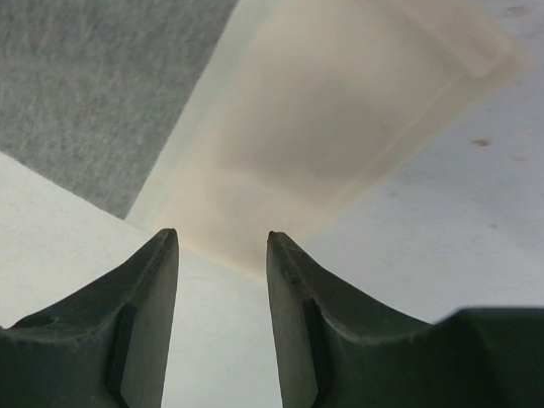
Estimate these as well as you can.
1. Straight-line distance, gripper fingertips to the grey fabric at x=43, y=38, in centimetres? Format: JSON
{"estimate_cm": 9.7}
